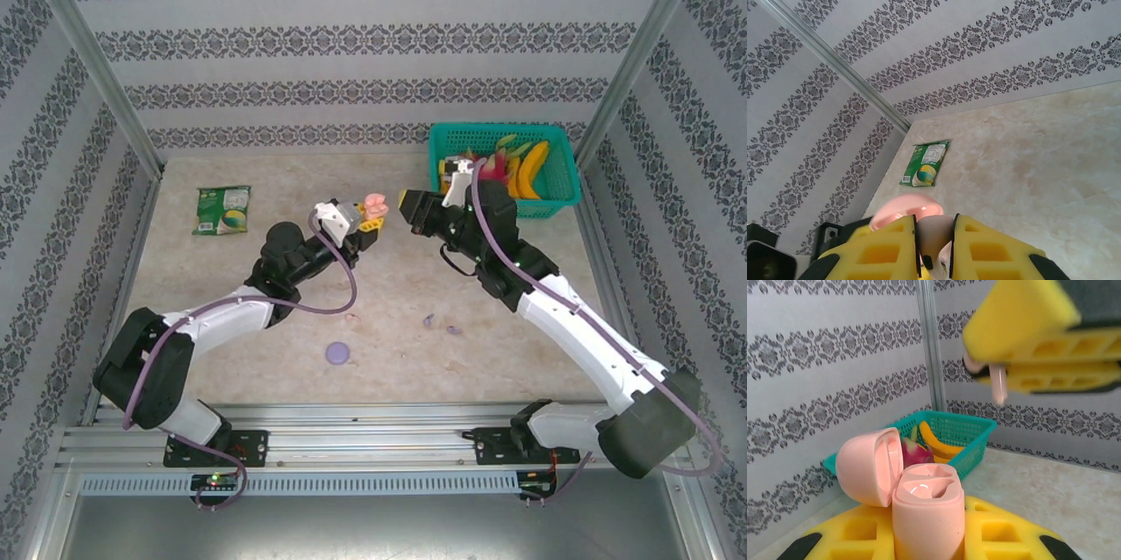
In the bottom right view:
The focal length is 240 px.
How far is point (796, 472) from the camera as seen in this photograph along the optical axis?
0.480 metres

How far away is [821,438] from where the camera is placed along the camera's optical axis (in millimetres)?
516

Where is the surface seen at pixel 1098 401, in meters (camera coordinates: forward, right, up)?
(0.566, 0.386, 0.043)

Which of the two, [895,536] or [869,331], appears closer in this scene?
[895,536]

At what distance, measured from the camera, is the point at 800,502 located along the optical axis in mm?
493

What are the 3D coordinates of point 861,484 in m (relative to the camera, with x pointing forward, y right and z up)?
(0.065, -0.020, -0.018)

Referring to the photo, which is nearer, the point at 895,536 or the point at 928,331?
the point at 895,536

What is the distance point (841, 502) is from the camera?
0.547 metres

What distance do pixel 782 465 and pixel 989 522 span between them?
0.499 meters

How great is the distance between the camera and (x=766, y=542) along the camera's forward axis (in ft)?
1.458

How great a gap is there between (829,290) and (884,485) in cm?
55.4

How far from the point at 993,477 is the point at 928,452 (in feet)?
0.549

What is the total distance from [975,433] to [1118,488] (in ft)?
1.044

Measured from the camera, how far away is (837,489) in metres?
0.560

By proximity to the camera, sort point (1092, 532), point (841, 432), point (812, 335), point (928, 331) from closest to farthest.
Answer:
point (1092, 532), point (812, 335), point (841, 432), point (928, 331)

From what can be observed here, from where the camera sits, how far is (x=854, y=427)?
583mm

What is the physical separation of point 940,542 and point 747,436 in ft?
1.556

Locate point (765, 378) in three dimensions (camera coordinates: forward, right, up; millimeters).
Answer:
(419, -301, 73)

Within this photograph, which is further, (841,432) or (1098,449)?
(1098,449)

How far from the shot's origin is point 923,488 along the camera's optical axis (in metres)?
0.075

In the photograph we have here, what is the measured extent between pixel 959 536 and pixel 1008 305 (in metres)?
0.075

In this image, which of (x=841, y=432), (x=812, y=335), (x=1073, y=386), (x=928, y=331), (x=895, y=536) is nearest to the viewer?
(x=895, y=536)

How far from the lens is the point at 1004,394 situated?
9.9 cm
